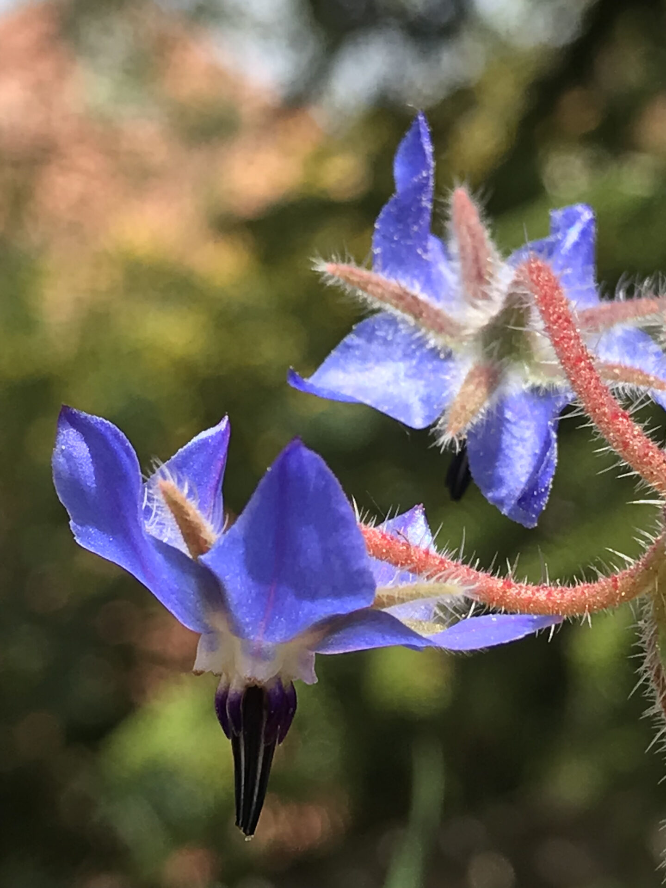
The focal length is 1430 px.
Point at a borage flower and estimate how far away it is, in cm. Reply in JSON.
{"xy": [255, 575], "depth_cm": 6.6}
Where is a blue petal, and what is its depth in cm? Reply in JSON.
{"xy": [119, 515], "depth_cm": 6.8}
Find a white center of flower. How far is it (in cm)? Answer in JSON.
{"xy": [253, 660], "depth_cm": 7.4}
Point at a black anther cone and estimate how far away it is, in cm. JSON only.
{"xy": [254, 741], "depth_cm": 7.3}
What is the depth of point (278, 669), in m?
0.075
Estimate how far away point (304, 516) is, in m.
0.063
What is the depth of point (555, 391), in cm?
9.2
